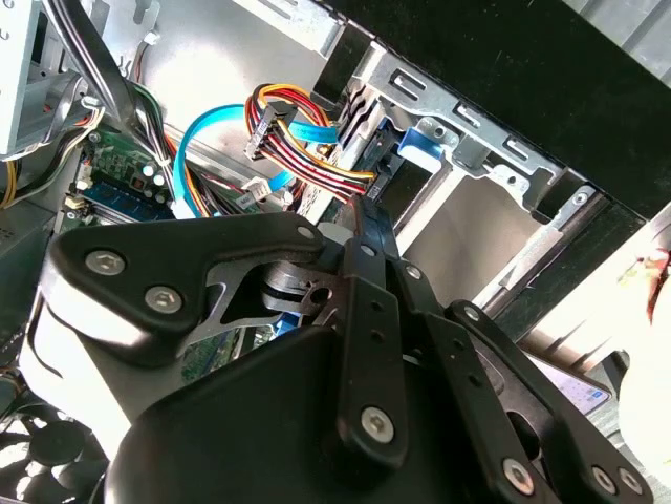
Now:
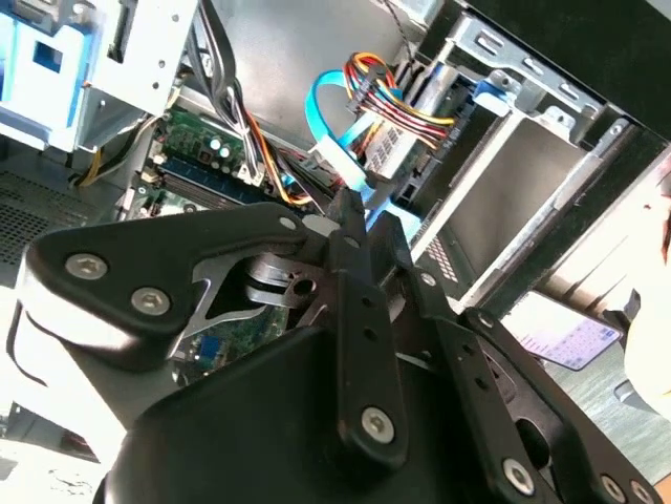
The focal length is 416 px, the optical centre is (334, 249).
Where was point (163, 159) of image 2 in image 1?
[87, 184]
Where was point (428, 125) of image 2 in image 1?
[343, 180]
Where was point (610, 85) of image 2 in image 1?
[568, 147]
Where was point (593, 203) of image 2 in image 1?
[551, 286]
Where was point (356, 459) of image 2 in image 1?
on the gripper
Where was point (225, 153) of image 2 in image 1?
[160, 181]
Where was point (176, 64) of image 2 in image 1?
[14, 92]
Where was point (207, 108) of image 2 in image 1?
hidden
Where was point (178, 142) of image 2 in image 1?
[109, 165]
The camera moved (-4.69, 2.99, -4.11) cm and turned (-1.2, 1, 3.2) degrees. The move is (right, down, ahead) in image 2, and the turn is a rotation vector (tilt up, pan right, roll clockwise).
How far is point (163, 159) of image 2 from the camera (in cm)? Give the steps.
Same point in image 1: (87, 184)
Lens distortion: small
Without the rotation = (87, 184) rotated by (1.2, -1, -3.2) degrees = (73, 189)
Parallax in x = 73 - 163 = -90 px
Pixels from centre = 73 - 334 = -261 px
Depth = (focal length * move right - pixels from centre * move ahead) / parallax = (416 * (-4.69) - (-261) * (-4.11)) / (-90) = (-1951.04 - 1072.71) / (-90) = -3023.75 / (-90) = 33.6 cm
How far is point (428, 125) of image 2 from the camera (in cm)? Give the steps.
Same point in image 1: (343, 180)
Lens distortion: small
Without the rotation = (343, 180) rotated by (1.2, -1, -3.2) degrees = (332, 171)
Parallax in x = 332 - 428 = -96 px
Pixels from centre = 332 - 334 = -2 px
Depth = (focal length * move right - pixels from centre * move ahead) / parallax = (416 * (-4.69) - (-2) * (-4.11)) / (-96) = (-1951.04 - 8.22) / (-96) = -1959.26 / (-96) = 20.4 cm
